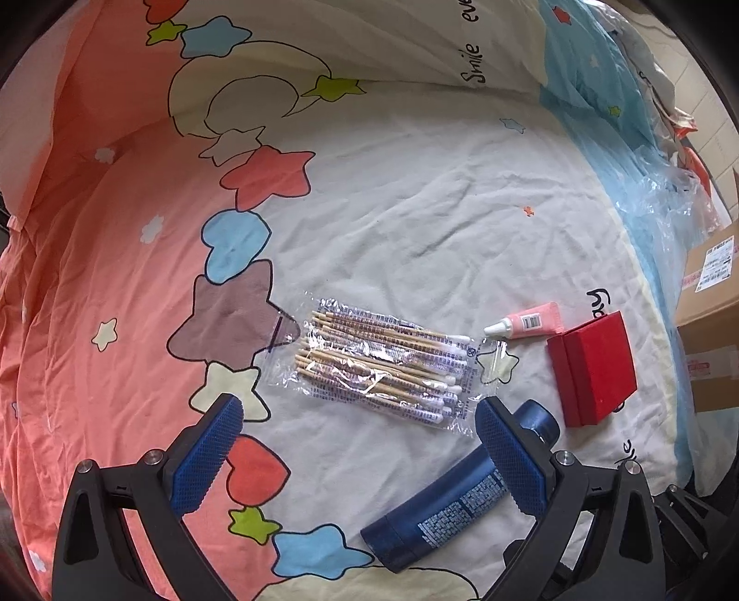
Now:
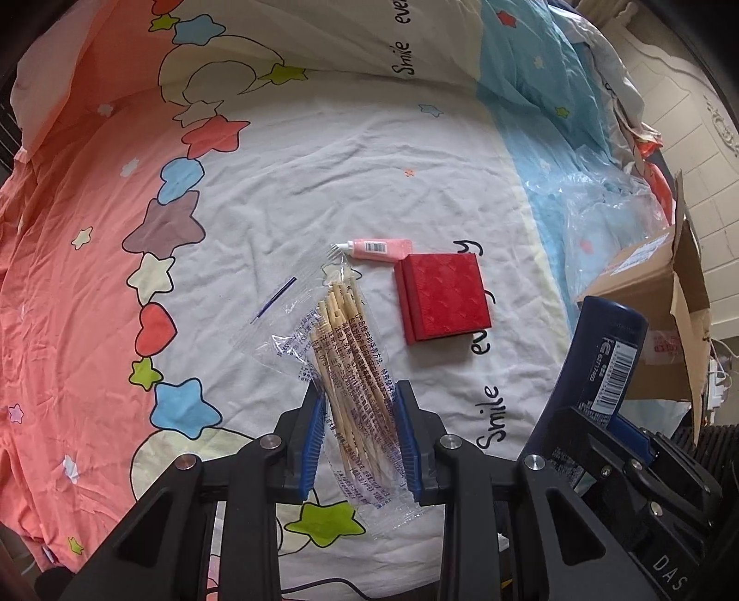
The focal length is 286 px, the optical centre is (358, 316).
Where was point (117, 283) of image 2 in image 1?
[175, 405]
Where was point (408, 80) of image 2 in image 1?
[477, 89]
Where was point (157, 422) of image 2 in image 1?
[283, 572]
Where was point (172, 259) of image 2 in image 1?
[256, 371]
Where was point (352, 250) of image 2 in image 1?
[510, 332]
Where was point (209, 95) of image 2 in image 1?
[243, 122]
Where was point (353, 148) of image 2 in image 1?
[465, 183]
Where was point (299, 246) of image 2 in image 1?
[444, 333]
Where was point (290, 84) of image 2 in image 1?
[348, 101]
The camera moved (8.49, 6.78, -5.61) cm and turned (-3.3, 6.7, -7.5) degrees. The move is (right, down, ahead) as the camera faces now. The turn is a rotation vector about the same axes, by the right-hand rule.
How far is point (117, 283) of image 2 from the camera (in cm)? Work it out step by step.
In image 1: (175, 405)
Lens distortion: too large to triangulate
Estimated depth ≈ 20.5 cm
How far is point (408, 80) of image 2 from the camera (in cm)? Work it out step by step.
In image 1: (477, 89)
Lens distortion: too large to triangulate
Estimated depth ≈ 31.7 cm
